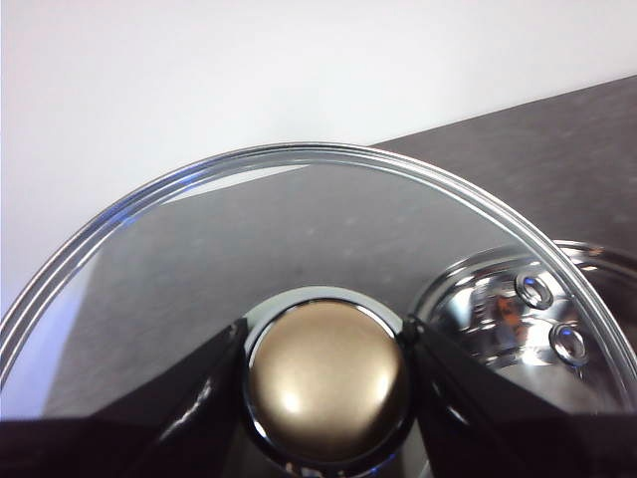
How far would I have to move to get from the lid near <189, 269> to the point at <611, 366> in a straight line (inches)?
approx 25.0 inches
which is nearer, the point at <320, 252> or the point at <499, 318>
It looks like the point at <499, 318> is nearer.
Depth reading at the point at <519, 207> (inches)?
The camera is 26.0 inches from the point at <519, 207>.
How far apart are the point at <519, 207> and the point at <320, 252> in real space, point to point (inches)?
My estimate is 11.7 inches.
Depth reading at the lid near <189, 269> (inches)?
Roughly 28.1 inches.
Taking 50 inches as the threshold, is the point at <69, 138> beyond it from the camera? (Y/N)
N
